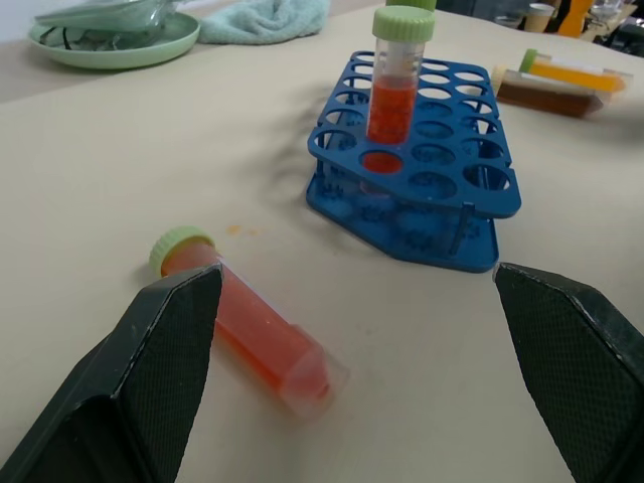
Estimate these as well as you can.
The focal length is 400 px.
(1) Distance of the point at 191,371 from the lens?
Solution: 0.080 metres
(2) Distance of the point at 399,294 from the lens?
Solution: 0.218 metres
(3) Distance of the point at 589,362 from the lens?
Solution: 0.067 metres
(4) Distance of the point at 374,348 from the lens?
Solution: 0.189 metres
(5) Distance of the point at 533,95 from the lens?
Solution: 0.415 metres
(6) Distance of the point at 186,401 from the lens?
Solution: 0.078 metres
